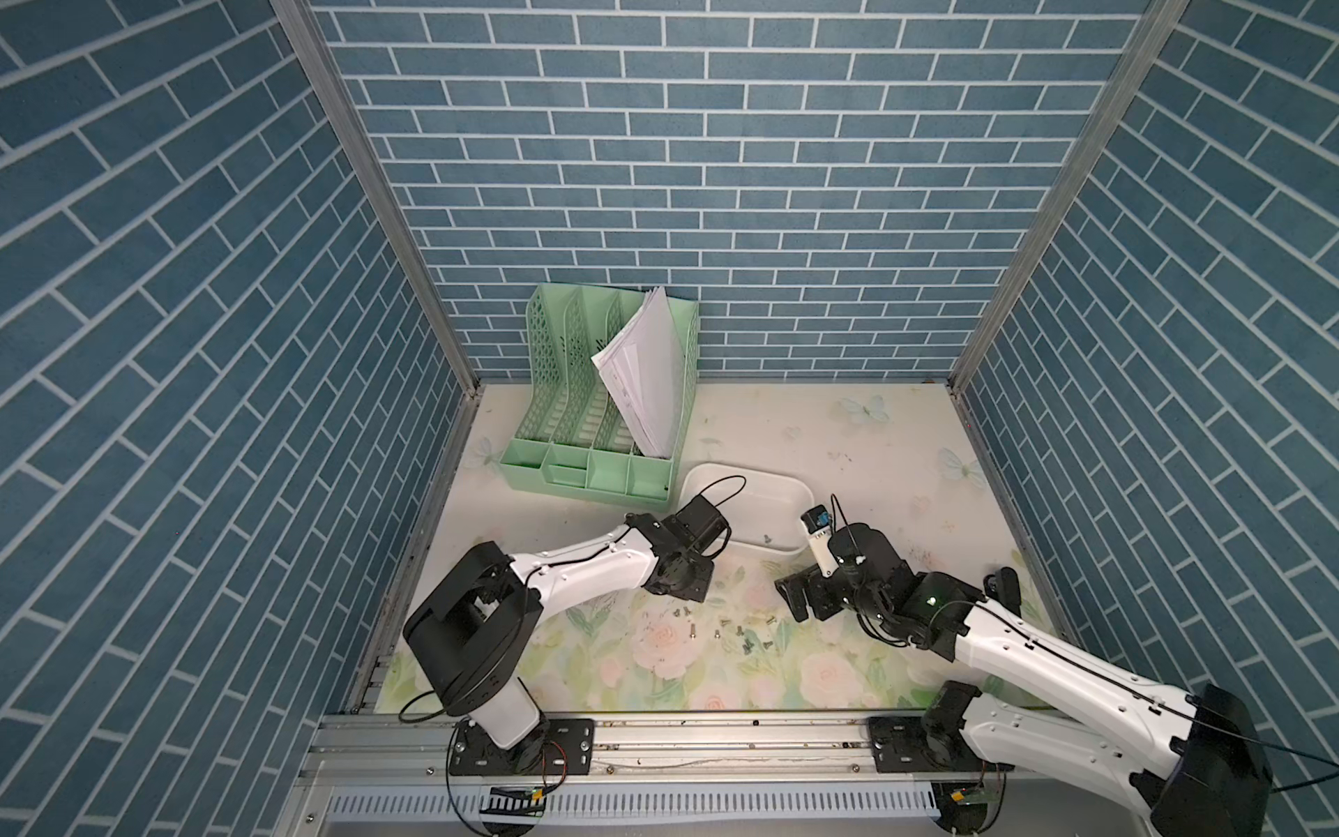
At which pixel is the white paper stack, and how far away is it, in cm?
(641, 367), 92.3 cm
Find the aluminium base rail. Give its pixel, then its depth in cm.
(655, 775), 73.3 cm
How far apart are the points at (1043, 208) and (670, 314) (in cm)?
71.5
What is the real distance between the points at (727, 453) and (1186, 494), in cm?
72.1
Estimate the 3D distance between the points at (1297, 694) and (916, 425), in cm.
68.3
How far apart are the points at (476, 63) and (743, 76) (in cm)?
39.8
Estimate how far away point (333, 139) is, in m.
0.813
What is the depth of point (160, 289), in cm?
53.3
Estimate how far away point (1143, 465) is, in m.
0.762
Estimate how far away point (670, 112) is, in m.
0.817
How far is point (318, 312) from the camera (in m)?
0.763
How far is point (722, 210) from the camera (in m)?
0.938
